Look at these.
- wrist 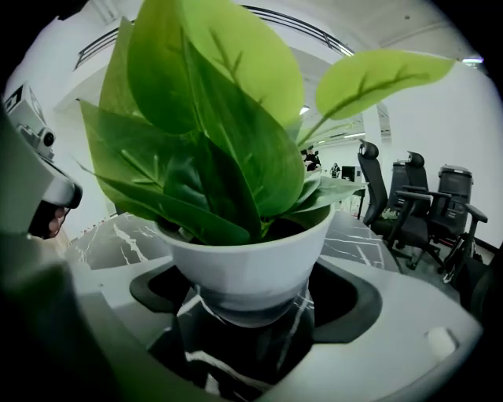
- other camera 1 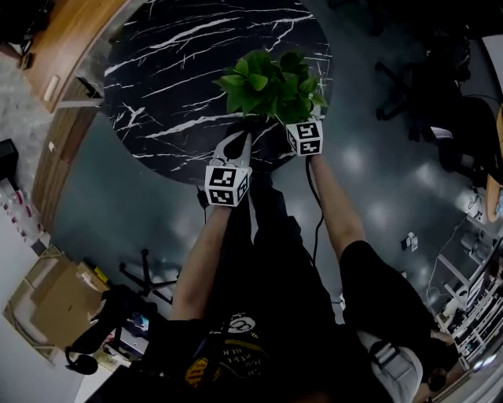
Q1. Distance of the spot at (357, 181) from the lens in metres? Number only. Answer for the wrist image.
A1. 2.26

